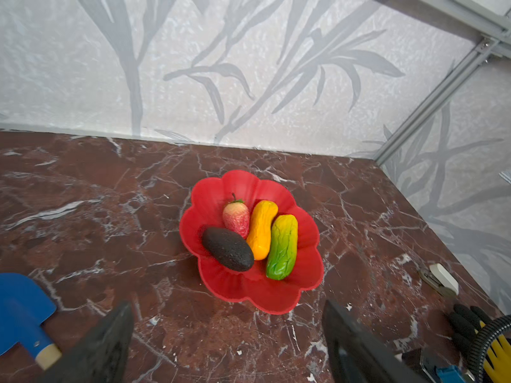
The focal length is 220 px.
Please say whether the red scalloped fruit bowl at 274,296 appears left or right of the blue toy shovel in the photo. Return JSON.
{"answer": "right"}
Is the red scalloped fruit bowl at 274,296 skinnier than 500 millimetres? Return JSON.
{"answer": true}
